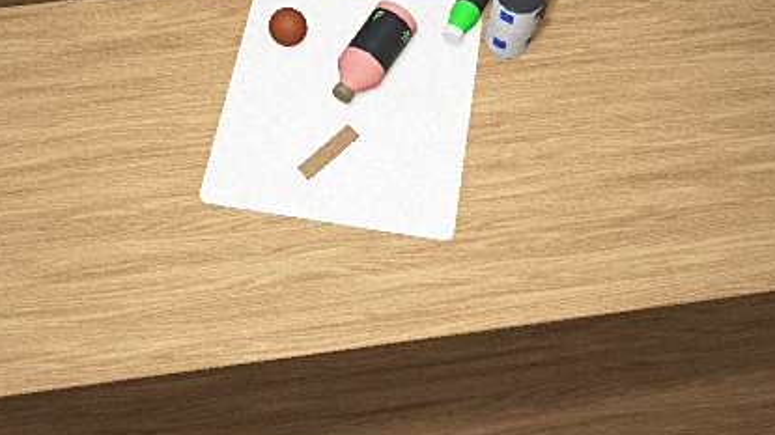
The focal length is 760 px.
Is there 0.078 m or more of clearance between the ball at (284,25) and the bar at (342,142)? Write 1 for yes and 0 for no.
1
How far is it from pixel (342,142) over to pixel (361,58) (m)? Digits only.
0.119
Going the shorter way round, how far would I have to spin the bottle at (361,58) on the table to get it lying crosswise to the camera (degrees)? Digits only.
59
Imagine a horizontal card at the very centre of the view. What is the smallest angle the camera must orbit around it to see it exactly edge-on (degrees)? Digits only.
71
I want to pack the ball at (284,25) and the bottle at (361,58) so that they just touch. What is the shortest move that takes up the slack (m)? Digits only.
0.066
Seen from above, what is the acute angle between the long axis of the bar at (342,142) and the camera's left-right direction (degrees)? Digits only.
44
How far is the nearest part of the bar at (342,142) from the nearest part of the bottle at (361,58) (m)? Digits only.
0.029
